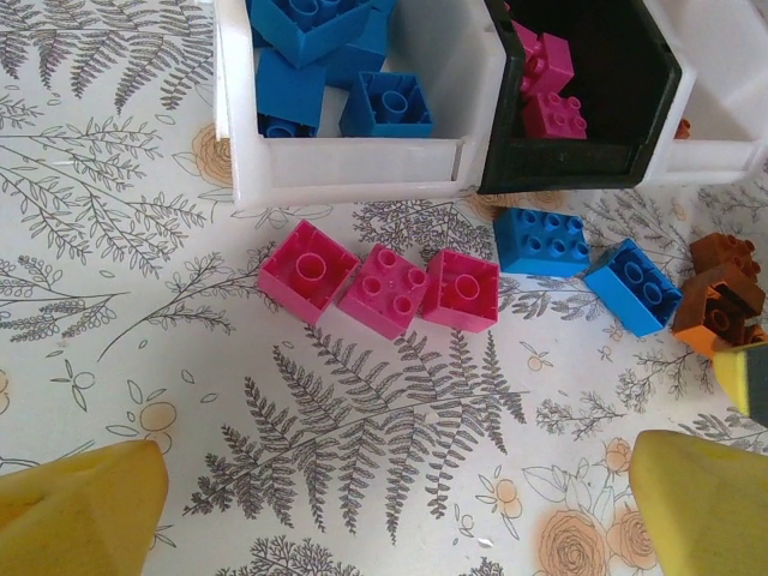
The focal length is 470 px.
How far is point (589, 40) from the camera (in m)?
0.296
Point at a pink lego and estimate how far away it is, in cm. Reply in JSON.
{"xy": [303, 276], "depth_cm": 19.7}
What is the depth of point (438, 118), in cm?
24.3
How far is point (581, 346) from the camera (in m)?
0.263
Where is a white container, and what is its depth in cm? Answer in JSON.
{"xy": [444, 41], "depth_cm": 23.3}
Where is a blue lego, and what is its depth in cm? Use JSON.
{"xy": [633, 288], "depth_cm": 27.1}
